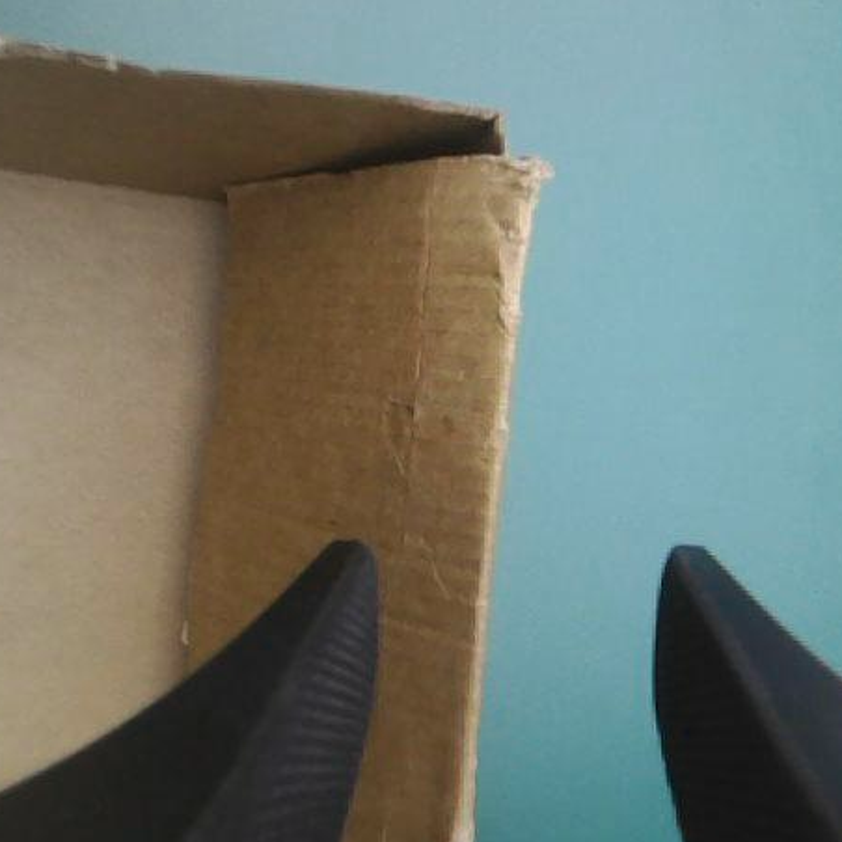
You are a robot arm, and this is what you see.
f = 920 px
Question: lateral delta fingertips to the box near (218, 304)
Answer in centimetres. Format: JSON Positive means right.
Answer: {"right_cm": -8.4}

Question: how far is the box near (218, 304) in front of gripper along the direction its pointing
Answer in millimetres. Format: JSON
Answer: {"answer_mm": 147}

